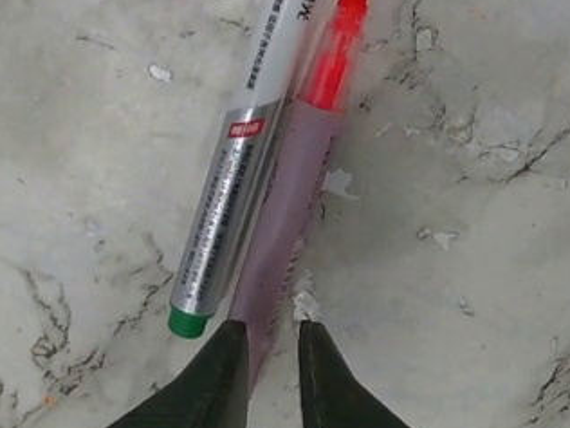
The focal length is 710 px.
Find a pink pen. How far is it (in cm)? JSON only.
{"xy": [314, 120], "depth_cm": 14.3}
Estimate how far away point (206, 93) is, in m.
0.149
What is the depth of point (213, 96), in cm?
14.9
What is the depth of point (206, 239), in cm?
15.5
